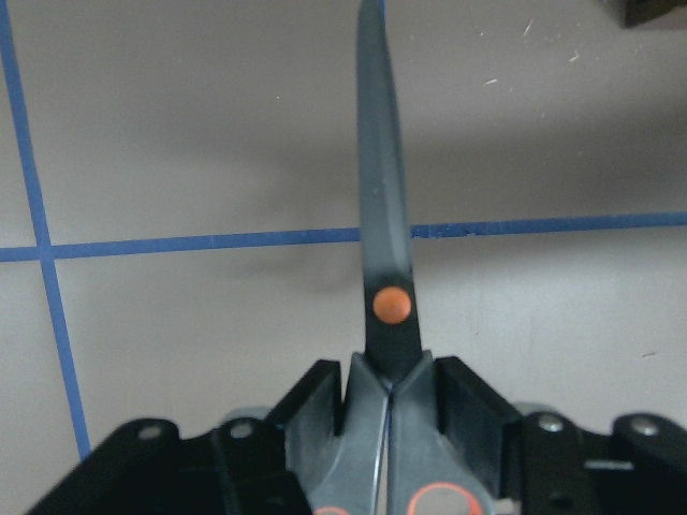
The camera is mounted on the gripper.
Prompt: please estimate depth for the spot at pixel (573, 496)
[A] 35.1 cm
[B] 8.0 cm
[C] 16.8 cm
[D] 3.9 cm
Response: B

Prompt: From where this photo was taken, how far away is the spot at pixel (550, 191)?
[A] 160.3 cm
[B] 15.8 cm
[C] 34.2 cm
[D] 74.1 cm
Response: C

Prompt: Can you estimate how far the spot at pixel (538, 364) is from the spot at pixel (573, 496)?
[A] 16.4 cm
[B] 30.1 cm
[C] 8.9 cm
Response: B

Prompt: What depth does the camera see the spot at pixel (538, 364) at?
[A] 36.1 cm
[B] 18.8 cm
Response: A

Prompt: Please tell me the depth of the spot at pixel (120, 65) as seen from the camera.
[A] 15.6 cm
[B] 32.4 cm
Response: B

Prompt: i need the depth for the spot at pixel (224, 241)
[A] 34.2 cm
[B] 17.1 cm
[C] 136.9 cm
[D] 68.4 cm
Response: A

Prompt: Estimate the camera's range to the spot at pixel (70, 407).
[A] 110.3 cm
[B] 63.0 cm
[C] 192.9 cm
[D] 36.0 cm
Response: D

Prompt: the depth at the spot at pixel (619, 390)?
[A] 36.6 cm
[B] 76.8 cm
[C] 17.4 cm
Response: A

